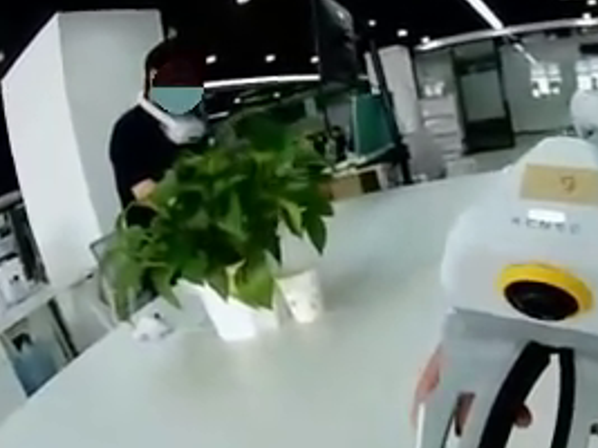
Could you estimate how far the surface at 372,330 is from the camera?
Estimated at 63.4 cm.
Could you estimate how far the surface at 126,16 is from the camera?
Estimated at 329.2 cm.
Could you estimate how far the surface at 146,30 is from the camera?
Estimated at 347.2 cm.
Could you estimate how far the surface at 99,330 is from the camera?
Estimated at 302.9 cm.
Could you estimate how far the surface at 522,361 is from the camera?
Estimated at 15.7 cm.
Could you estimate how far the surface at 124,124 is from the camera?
Estimated at 154.2 cm.
